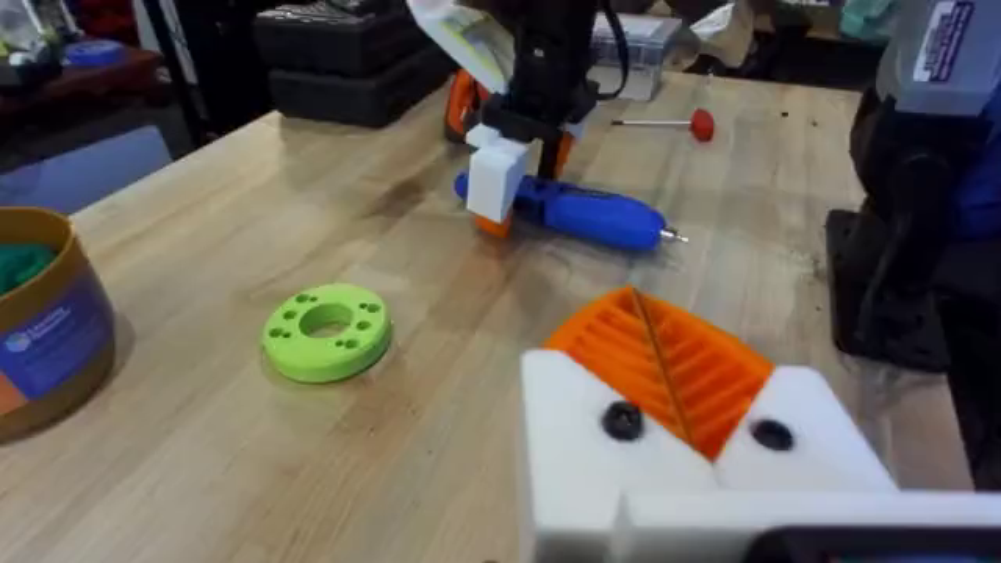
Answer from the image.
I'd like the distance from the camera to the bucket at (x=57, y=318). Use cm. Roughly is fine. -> 34
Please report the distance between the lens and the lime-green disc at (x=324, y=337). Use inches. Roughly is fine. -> 16
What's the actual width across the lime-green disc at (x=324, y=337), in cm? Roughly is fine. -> 8
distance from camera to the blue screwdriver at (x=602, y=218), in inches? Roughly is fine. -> 19
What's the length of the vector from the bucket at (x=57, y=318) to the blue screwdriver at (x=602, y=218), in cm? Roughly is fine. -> 39
